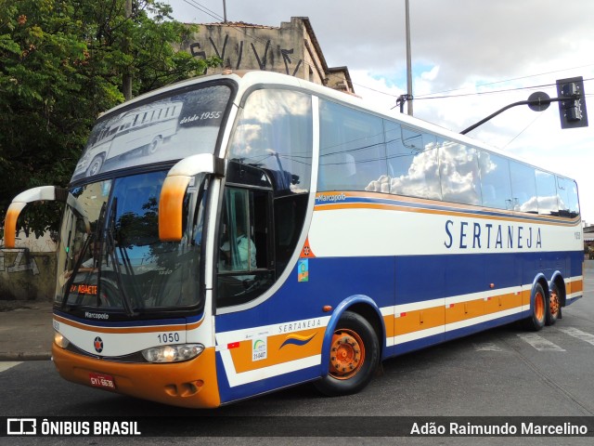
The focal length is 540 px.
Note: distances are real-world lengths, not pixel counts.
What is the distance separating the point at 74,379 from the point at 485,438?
391 centimetres

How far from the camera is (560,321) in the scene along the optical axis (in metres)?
12.9

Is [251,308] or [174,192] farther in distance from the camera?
[251,308]

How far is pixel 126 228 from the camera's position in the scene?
16.2 ft

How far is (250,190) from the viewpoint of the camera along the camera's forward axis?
507 cm

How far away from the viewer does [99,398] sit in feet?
20.5

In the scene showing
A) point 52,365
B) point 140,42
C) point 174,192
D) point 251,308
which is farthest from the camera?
point 140,42

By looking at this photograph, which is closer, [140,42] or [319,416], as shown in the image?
[319,416]

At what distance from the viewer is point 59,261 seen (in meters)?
5.74

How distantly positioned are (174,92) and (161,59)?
7315mm

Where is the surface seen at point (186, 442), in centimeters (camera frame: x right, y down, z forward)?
(-97, 193, 472)

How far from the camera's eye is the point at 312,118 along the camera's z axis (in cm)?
593

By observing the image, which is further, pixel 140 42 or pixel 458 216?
pixel 140 42

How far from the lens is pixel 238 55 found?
24938mm

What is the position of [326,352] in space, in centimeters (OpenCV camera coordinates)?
(31, 138, 573)

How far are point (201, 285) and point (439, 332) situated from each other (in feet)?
14.6

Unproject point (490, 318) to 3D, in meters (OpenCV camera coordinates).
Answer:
(3.33, 1.64, 9.24)

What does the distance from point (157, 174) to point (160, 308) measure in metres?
1.25

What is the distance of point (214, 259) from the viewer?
4.64 metres

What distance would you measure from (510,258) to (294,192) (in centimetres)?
605

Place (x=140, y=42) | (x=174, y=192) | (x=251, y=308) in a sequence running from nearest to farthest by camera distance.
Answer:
(x=174, y=192) < (x=251, y=308) < (x=140, y=42)

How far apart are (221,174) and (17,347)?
668 centimetres

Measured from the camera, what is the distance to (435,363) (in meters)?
8.11
